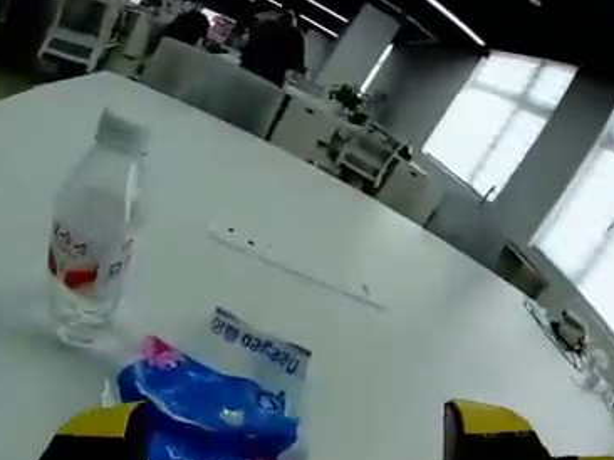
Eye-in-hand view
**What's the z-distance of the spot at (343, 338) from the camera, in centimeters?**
Looks like 41.6 cm.

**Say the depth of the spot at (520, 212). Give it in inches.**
About 106.0 in.

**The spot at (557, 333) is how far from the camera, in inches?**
The camera is 47.1 in from the spot at (557, 333).

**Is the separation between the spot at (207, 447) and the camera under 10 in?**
yes

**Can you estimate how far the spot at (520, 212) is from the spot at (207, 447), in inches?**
Estimated: 125.1 in.

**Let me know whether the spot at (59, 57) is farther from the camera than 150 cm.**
yes

